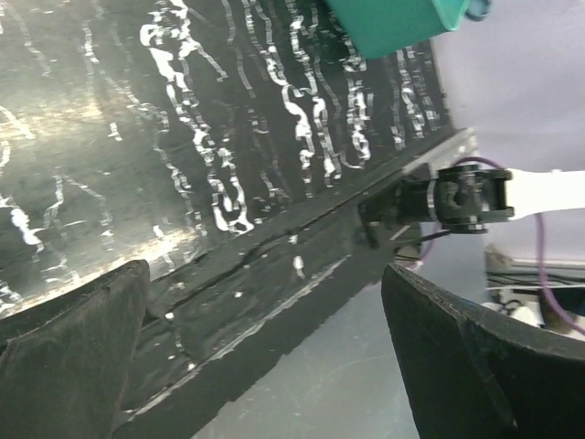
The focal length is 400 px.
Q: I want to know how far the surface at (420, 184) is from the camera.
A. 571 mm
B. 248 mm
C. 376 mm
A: A
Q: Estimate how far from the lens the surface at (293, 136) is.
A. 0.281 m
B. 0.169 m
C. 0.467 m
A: C
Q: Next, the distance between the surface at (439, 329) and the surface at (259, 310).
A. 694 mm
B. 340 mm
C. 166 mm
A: B
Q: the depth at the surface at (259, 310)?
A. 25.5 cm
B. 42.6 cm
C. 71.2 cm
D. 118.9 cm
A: B
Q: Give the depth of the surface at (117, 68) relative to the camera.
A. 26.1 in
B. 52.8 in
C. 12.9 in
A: C
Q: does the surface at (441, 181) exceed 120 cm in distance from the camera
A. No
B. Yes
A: A
